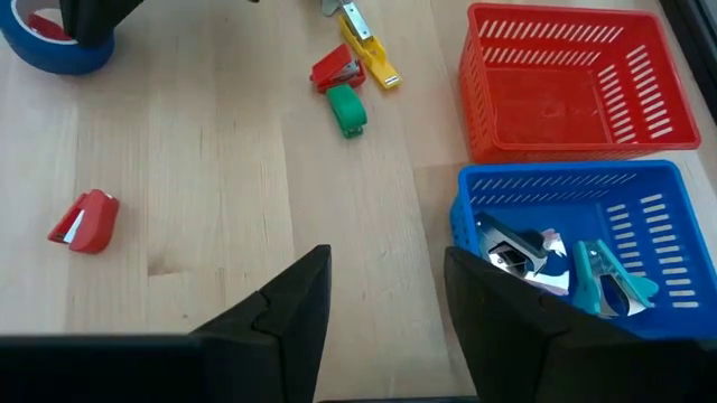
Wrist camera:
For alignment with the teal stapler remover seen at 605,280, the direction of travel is right.
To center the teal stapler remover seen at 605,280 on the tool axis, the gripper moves 0.16 metres to the right and 0.08 metres down.
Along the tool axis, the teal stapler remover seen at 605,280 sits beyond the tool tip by 0.12 metres.
